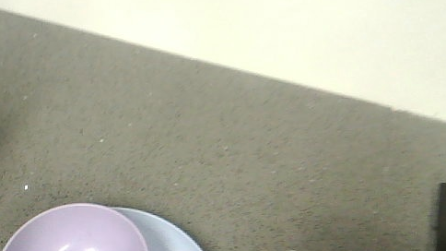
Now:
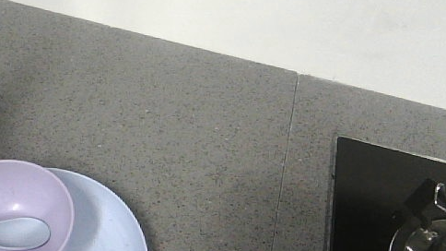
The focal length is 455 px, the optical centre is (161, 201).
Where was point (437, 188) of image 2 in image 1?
out of view
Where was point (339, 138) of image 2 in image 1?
[442, 184]
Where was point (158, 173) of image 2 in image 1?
[236, 216]
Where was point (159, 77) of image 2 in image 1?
[240, 111]
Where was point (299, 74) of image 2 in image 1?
[394, 109]
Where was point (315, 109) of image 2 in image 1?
[413, 149]
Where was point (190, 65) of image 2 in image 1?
[273, 100]
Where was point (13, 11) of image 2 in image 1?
[96, 44]
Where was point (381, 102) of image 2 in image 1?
out of view
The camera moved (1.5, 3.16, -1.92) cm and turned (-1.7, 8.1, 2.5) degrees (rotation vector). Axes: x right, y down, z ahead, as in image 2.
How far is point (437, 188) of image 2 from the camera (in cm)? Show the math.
Match in image 1: out of view, so can't triangulate
Estimated depth ≈ 46.3 cm
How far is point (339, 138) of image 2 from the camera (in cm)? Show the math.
Match in image 1: (442, 184)
Lens distortion: small
With the camera's turn undone = (442, 184) rotated by (1.7, -8.1, -2.5) degrees = (359, 162)
Parallax in y = 162 - 138 = 24 px
Pixels from centre = 162 - 201 = -39 px
Depth = (focal length * move down - pixels from centre * move ahead) / parallax = (455 * 3.16 - (-39) * (-1.92)) / 24 = (1437.8 - 74.88) / 24 = 1362.92 / 24 = 56.8 cm
